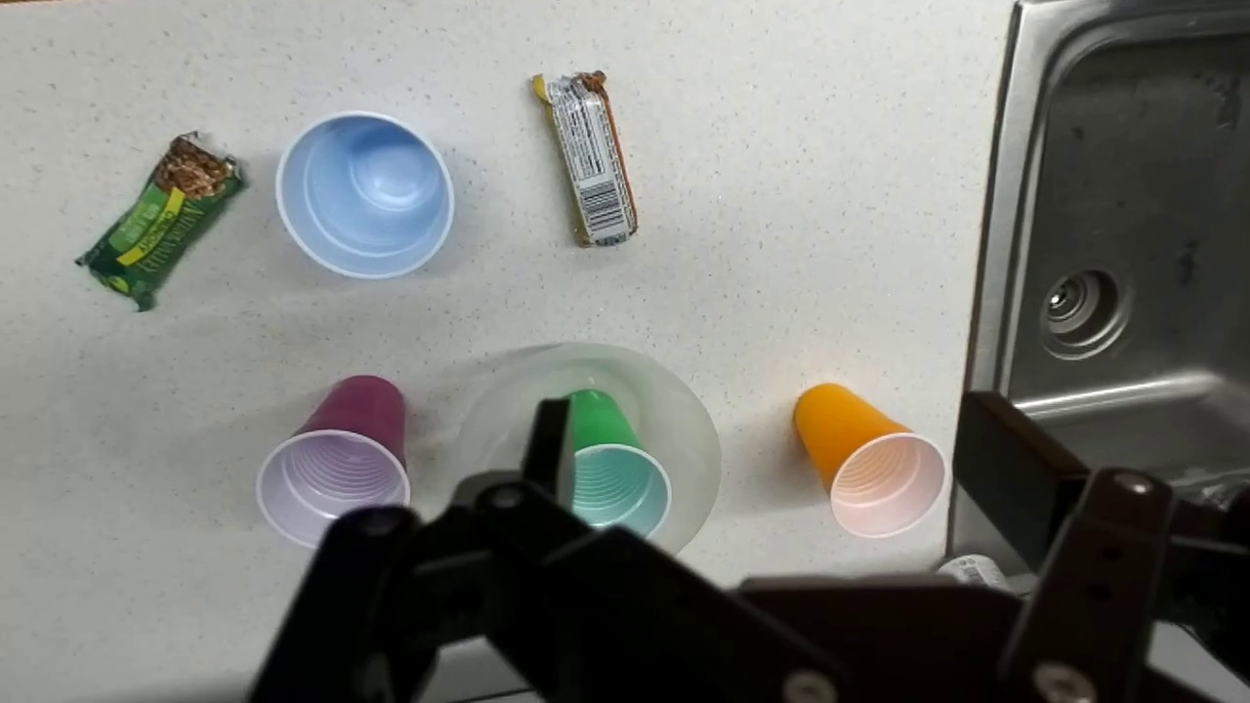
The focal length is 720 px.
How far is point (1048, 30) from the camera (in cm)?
53.3
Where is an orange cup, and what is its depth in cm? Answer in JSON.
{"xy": [840, 429], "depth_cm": 55.2}
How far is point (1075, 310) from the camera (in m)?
0.790
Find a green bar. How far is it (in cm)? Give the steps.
Location: (161, 220)
Opposite edges: (110, 288), (214, 153)
Size in the image = √((214 - 110)² + (288 - 153)²) = 170 px
Actual size ≈ 11.6 cm
Distance = focal length · actual size / size in the image = 720 · 11.6 / 170 = 49.1 cm
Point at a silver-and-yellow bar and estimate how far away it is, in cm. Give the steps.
Location: (591, 161)
Opposite edges: (567, 76), (607, 245)
Size in the image = √((607 - 567)² + (245 - 76)²) = 174 px
Actual size ≈ 11.9 cm
Distance = focal length · actual size / size in the image = 720 · 11.9 / 174 = 49.2 cm
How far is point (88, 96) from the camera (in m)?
0.450
